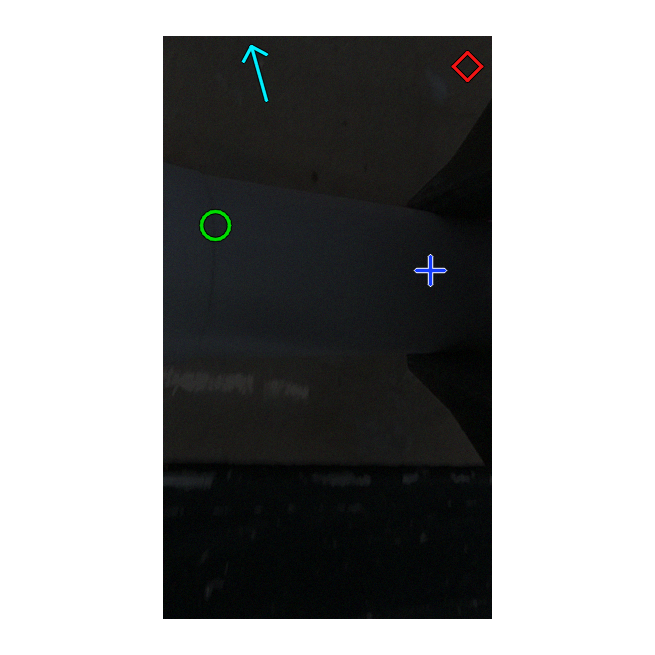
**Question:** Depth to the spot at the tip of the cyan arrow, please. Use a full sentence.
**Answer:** In camera coordinates, the spot at the tip of the cyan arrow has a depth of 120 mm.

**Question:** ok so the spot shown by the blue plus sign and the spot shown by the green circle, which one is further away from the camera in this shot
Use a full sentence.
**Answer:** Given the spot shown by the blue plus sign and the spot shown by the green circle, the farther one from the lens is the spot shown by the blue plus sign.

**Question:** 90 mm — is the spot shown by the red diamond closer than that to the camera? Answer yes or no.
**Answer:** No

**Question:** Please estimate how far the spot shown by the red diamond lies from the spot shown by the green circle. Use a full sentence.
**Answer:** A straight line from the spot shown by the red diamond to the spot shown by the green circle would be 99 mm long.

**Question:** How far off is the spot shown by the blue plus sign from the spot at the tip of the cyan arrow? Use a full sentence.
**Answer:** Measured point to point, the spot at the tip of the cyan arrow and the spot shown by the blue plus sign are 66 mm apart.

